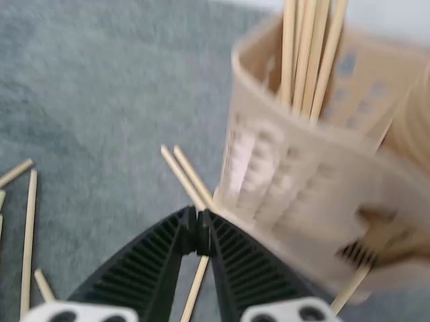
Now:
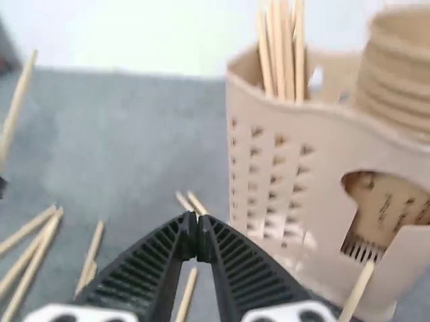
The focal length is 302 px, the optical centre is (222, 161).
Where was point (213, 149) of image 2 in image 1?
[206, 93]
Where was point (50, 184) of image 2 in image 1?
[16, 120]
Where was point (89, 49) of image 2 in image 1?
out of view
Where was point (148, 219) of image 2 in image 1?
[130, 174]
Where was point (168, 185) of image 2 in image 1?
[153, 135]
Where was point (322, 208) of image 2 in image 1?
[326, 219]
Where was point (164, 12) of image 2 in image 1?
out of view
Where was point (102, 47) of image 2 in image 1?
out of view
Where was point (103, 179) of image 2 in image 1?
[78, 119]
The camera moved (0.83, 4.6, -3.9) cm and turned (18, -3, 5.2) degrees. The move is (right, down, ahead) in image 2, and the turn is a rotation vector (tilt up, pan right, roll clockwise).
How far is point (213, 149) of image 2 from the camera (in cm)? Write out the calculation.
Same point in image 1: (206, 93)
Lens distortion: small
Corrected for the turn = (206, 93) rotated by (-18, 3, -5.2) degrees = (220, 190)
Disparity in y = 190 - 149 = 41 px
Pixels from centre = 190 - 161 = 29 px
Depth = (focal length · move down - pixels from centre · move ahead) / disparity = (302 · 4.6 - 29 · (-3.9)) / 41 = (1389.2 - (-113.1)) / 41 = 1502.3 / 41 = 36.6 cm
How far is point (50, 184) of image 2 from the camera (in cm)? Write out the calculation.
Same point in image 1: (16, 120)
Lens distortion: small
Corrected for the turn = (16, 120) rotated by (-18, 3, -5.2) degrees = (37, 233)
Disparity in y = 233 - 184 = 49 px
Pixels from centre = 233 - 161 = 72 px
Depth = (focal length · move down - pixels from centre · move ahead) / disparity = (302 · 4.6 - 72 · (-3.9)) / 49 = (1389.2 - (-280.8)) / 49 = 1670 / 49 = 34.1 cm
